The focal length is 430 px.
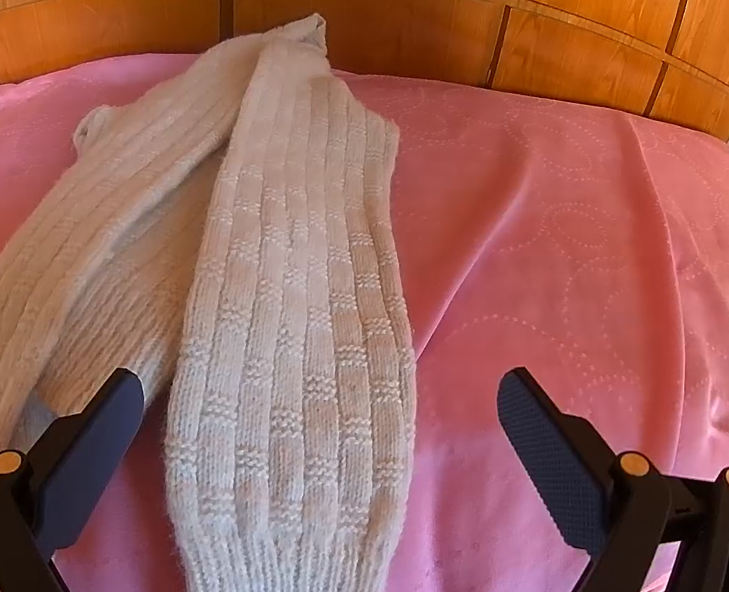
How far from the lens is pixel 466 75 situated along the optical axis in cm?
53.9

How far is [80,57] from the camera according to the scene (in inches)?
16.10

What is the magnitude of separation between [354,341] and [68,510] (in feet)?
0.494

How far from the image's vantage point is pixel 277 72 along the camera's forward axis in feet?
1.088

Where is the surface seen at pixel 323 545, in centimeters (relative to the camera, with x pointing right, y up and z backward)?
(-1.3, -9.3, -14.2)

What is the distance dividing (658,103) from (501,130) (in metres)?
0.428

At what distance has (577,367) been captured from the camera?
8.69 inches

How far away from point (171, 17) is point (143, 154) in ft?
1.033

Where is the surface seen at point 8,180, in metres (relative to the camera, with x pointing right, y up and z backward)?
(-0.304, 0.092, -0.269)

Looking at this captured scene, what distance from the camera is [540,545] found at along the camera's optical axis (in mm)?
167

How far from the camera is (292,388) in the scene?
17.1 centimetres

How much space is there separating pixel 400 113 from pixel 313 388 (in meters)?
0.315

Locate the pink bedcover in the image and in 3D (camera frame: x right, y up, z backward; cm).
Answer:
(634, 276), at (20.6, 1.0, -28.3)

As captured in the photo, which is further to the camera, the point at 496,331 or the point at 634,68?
the point at 634,68

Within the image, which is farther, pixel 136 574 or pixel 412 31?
pixel 412 31

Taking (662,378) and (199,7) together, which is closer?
(662,378)

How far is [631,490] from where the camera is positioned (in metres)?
0.061

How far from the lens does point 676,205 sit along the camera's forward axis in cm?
37.5
